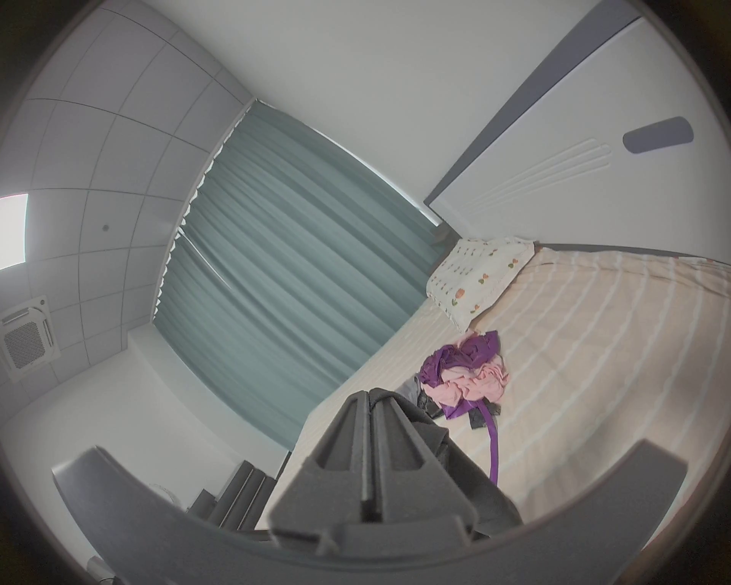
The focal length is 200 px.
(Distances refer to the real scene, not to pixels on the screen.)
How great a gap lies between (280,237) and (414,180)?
4.020ft

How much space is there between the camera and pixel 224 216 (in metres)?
1.650

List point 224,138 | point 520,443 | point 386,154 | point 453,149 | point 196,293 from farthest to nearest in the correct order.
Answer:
point 196,293, point 224,138, point 386,154, point 453,149, point 520,443

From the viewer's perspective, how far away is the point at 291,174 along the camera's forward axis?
152.7cm

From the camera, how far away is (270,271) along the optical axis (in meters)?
1.728

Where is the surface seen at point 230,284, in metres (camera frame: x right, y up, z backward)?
(-1.383, 0.084, -1.787)

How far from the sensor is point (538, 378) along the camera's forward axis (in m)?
0.333

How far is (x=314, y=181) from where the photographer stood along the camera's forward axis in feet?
5.025

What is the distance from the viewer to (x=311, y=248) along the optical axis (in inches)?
65.21

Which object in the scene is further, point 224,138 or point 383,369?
point 224,138

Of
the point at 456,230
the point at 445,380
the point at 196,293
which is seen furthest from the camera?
the point at 196,293

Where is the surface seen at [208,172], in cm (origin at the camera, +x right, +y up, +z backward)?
(-169.4, 130.0, -156.0)

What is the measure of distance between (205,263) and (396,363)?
2160mm

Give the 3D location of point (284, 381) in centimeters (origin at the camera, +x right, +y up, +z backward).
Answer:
(-89.5, -97.2, -197.2)

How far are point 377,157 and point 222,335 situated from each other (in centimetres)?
234.0

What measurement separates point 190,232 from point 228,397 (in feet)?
6.997

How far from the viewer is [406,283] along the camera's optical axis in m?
1.661

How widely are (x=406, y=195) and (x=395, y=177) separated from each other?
21.6 centimetres

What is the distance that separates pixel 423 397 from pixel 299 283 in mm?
1451

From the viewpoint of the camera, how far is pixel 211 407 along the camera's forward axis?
1.989 meters

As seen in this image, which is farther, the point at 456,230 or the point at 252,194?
the point at 252,194

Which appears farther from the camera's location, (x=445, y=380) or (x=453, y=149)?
(x=453, y=149)

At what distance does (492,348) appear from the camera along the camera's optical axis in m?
0.496
